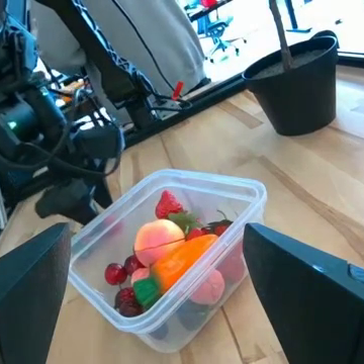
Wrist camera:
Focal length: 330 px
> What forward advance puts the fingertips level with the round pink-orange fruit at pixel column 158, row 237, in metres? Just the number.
0.182
